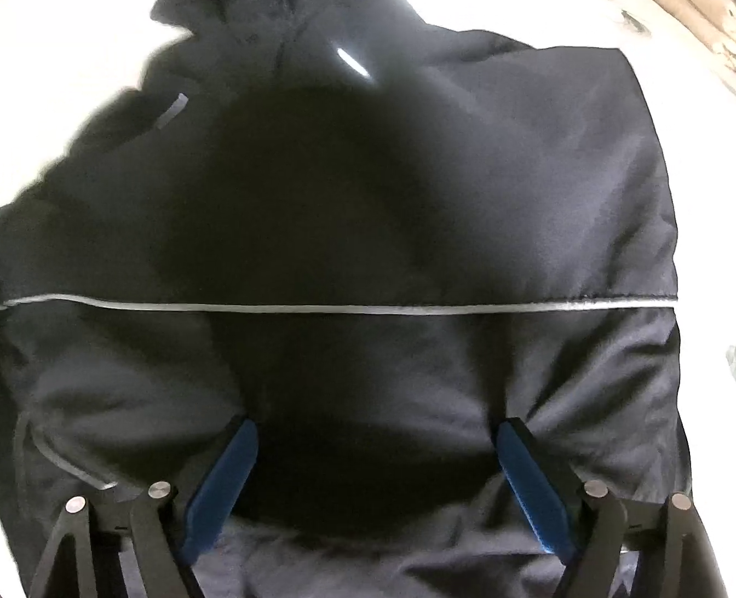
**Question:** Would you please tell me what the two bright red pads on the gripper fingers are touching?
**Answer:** The pads are blue, not red.

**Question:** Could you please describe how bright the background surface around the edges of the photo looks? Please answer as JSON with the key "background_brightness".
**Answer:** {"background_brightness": "very bright, nearly washed out"}

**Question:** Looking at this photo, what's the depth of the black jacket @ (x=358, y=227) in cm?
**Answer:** 11.2 centimeters

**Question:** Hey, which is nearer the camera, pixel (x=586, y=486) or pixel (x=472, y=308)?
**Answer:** pixel (x=586, y=486)

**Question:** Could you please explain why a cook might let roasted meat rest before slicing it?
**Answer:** Resting roasted meat helps it keep more of its juices when it is sliced.

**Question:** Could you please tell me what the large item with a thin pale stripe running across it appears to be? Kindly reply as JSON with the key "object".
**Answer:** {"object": "dark garment, likely a jacket"}

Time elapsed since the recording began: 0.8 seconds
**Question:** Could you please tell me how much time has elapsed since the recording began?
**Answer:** The elapsed time since the recording began is 0.8 seconds.

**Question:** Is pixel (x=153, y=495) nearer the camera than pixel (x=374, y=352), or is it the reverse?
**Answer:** pixel (x=153, y=495)

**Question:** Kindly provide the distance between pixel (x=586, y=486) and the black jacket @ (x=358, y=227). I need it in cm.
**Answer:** 10.5 centimeters

